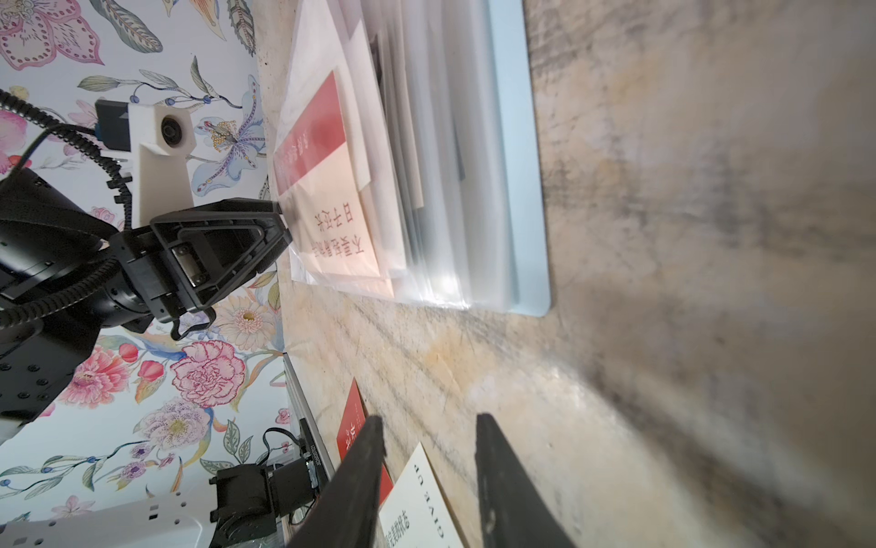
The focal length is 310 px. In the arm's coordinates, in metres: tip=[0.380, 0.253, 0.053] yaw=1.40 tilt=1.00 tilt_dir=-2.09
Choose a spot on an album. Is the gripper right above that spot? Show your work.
Album: pixel (517, 142)
Where the gripper would land: (519, 392)
Offset right in the image: about -0.004 m
Offset up in the image: about 0.087 m
Image right, in the arm's axes = (cos(yaw), sin(yaw)) = (cos(1.40), sin(1.40)) = (0.170, 0.985)
Image up, in the arm's axes = (-sin(yaw), cos(yaw)) = (-0.985, 0.170)
Move = offset right * image right + offset up * image up = -0.004 * (0.170, 0.985) + 0.087 * (-0.985, 0.170) = (-0.086, 0.011) m
Target = tip + move = (0.380, 0.253) + (-0.086, 0.011) = (0.294, 0.264) m
Length of the move = sqrt((-0.086)^2 + 0.011^2) = 0.087 m
Lined up (within 0.02 m)? 0.087 >= 0.02, so no
